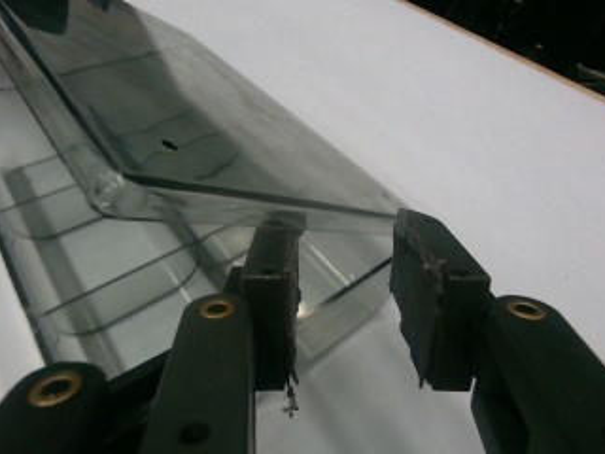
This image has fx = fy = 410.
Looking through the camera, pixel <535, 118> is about 32 cm away.
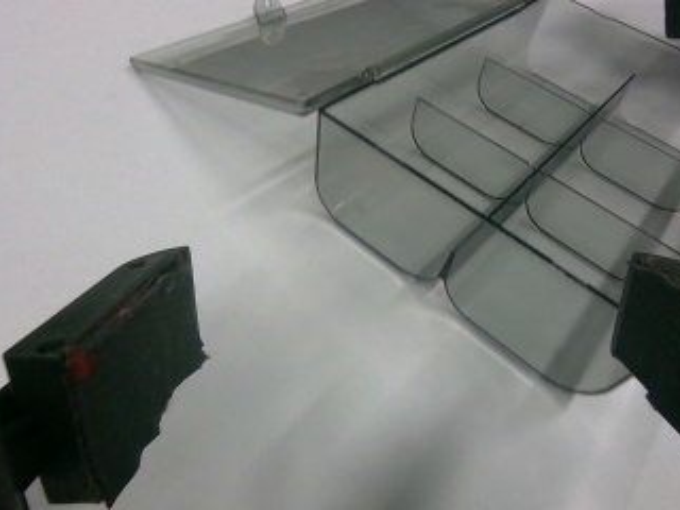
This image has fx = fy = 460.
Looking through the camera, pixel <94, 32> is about 25 cm away.
